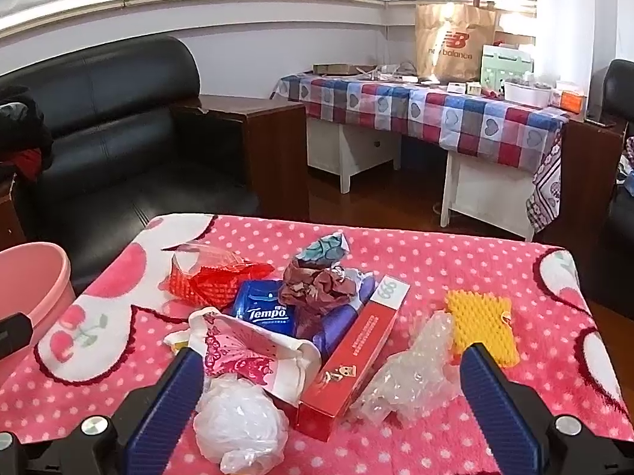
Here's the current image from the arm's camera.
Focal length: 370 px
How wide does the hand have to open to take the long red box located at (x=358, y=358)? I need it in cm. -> 2.7 centimetres.
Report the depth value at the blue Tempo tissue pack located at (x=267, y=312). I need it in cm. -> 28.4 centimetres.
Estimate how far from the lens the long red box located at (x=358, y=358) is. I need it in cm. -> 23.2 centimetres.
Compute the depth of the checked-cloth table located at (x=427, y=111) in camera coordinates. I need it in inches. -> 47.9 inches.
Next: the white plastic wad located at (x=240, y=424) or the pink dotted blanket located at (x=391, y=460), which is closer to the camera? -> The white plastic wad.
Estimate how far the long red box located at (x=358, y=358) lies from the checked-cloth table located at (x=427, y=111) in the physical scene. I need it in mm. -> 1174 millimetres.
